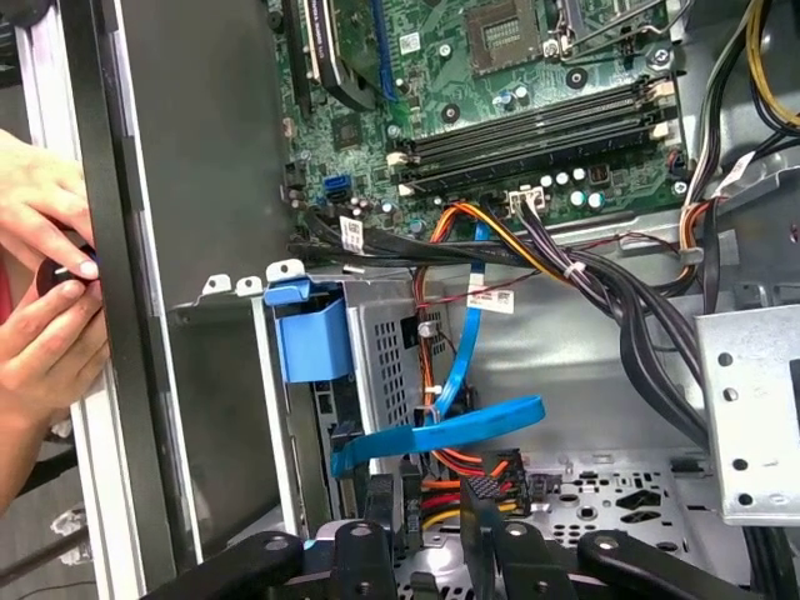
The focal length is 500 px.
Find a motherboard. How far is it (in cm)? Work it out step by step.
Location: (423, 105)
Edges: (284, 118), (678, 118)
Apparent size = 678 − 284 = 394 px
Actual size ≈ 24.7 cm
Depth = focal length × actual size ÷ apparent size = 500 × 24.7 ÷ 394 = 31.3 cm
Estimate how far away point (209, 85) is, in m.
0.279
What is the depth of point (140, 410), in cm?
20.5
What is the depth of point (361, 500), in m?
0.200
